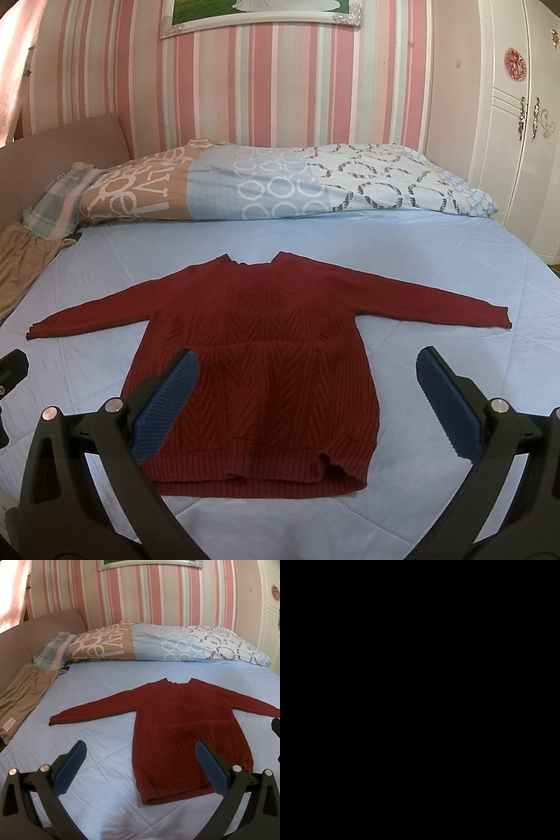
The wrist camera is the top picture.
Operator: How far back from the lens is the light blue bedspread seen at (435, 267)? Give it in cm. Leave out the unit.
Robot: 63.6
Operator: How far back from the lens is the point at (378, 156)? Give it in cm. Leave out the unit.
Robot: 113.3
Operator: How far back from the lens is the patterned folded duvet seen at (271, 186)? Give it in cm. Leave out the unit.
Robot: 87.3
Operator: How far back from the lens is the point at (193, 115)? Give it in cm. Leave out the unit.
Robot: 151.6
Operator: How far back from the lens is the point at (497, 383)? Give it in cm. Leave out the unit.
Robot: 33.5
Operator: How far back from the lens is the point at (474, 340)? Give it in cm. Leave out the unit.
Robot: 42.5
